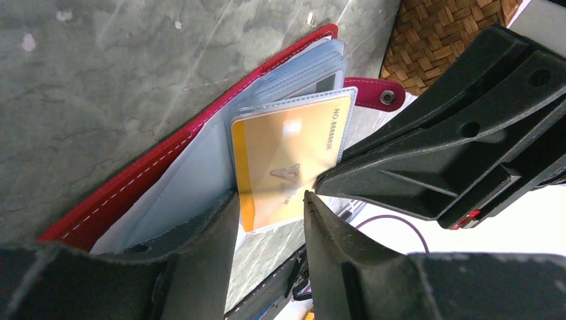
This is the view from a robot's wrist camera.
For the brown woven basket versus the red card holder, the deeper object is the brown woven basket.
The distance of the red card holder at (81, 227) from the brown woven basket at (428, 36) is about 263 millimetres.
